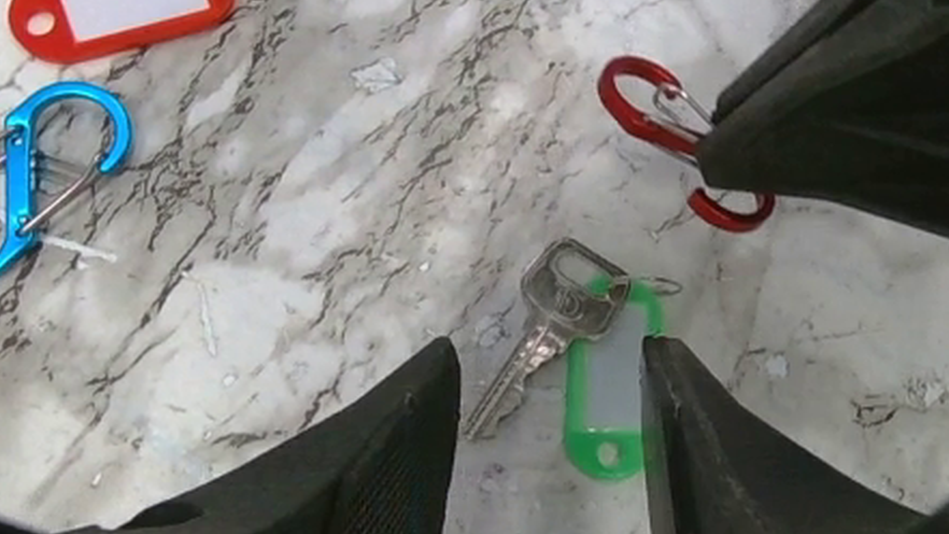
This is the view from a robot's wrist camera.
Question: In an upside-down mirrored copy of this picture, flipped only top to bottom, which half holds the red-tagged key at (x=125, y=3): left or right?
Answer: left

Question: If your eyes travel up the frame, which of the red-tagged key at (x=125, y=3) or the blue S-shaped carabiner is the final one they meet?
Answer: the red-tagged key

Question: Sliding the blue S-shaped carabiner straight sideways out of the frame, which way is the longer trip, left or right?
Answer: right

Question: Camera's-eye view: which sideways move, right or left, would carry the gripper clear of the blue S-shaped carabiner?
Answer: right

